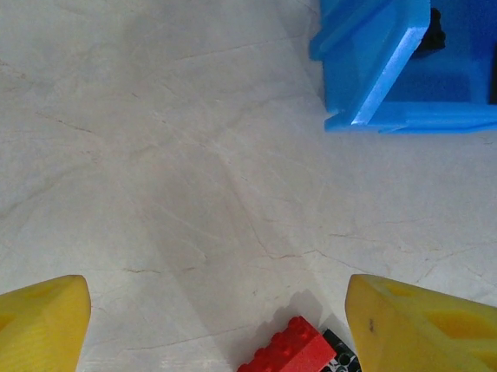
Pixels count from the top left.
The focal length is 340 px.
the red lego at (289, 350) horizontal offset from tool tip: right 4.8 cm
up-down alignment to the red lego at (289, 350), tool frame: down 13.2 cm
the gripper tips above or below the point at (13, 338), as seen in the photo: above
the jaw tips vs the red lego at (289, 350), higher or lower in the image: higher
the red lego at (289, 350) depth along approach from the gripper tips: 7.6 cm
